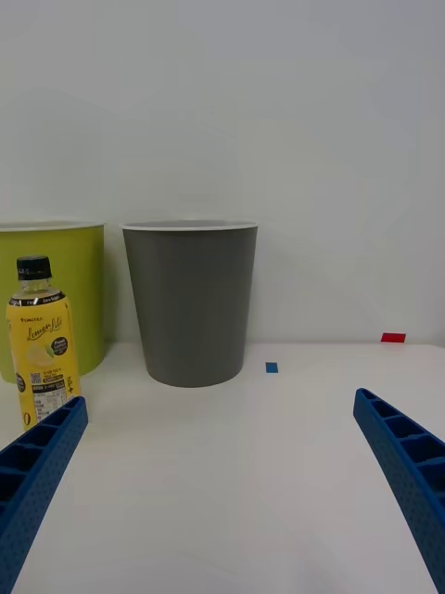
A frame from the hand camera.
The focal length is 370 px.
> Would panning the wrist camera slightly right bring the black ribbed cap near x=27, y=266 nearer the image centre?
1) no
2) yes
1)
> Suppose the planner flips the frame vertically. Which side, right or left, holds the black ribbed cap near x=27, y=266?
1) right
2) left
2)
